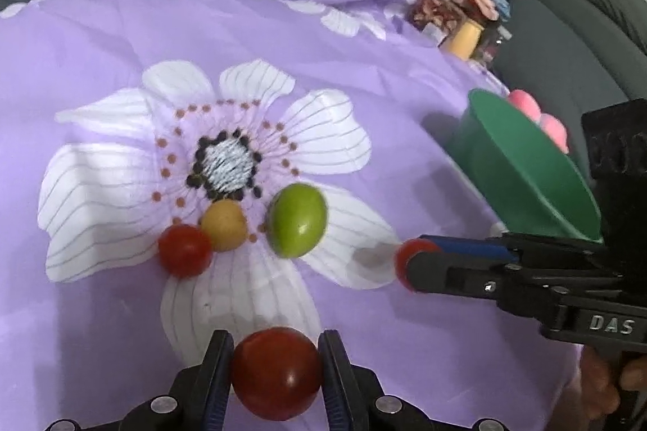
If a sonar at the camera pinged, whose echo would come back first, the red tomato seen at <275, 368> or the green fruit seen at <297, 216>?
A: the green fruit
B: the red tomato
B

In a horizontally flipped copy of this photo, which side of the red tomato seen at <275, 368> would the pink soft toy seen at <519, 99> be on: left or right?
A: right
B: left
B

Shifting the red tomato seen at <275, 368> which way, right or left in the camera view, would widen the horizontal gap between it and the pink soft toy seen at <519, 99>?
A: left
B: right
A

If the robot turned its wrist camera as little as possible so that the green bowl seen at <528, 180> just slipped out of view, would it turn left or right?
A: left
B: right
A

